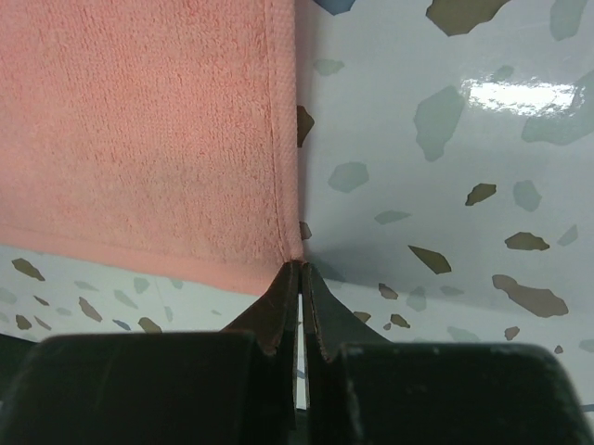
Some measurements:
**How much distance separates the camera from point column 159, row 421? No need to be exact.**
1 inch

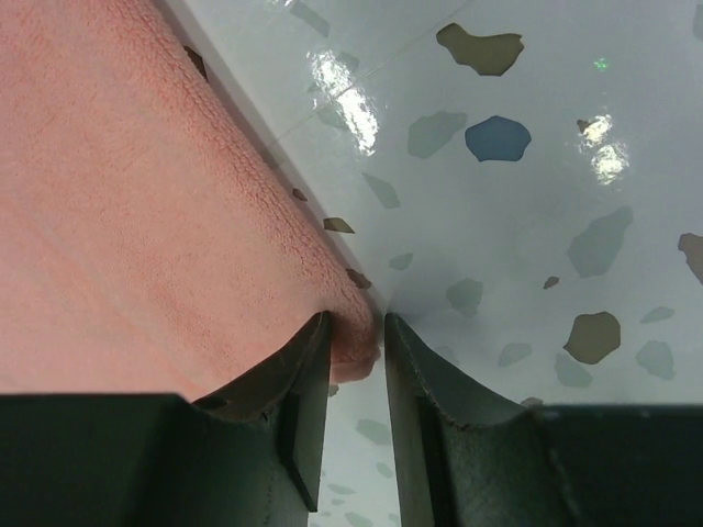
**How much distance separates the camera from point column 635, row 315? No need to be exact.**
5 inches

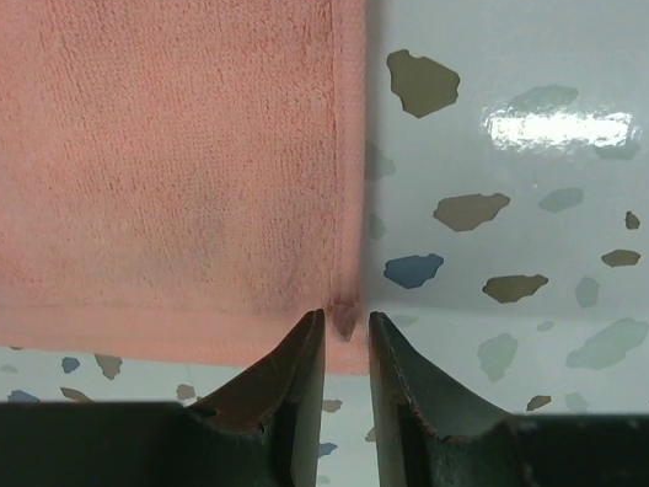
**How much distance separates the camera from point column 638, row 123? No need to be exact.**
5 inches

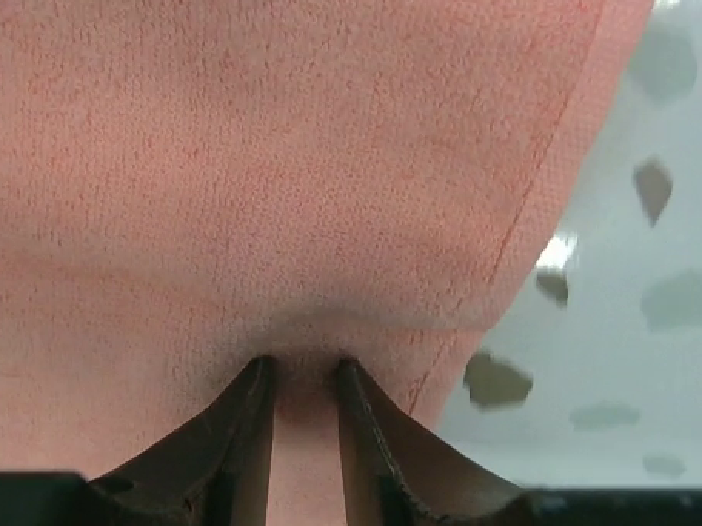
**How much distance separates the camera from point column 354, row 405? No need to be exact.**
5 inches

